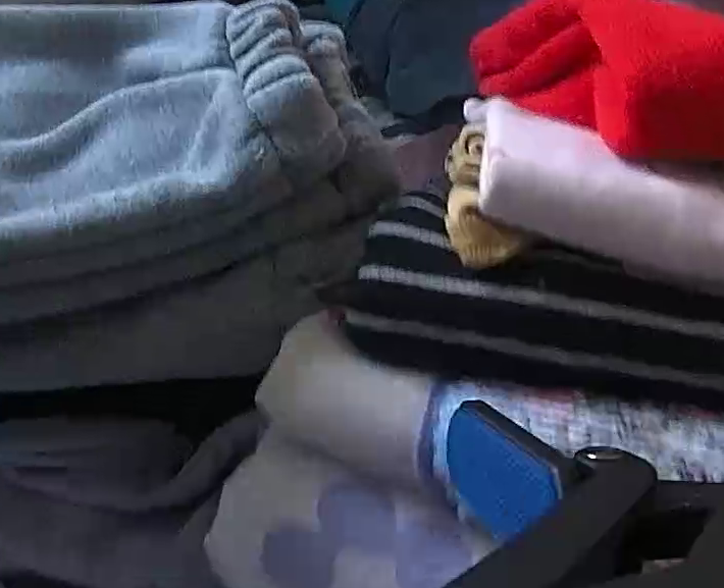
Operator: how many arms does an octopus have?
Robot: An octopus has eight arms.
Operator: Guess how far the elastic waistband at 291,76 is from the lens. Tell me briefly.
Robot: Looking through the camera, the elastic waistband at 291,76 is about 21.5 cm away.
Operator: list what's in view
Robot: Stacks of folded clothes in grey, red, pale pink, yellow, black stripes and prints, plus part of a black gripper with a blue pad.
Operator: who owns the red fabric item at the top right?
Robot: Can't tell from the photo.
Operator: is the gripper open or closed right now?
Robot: I can't tell for sure, since only one blue-padded finger is clearly in view.
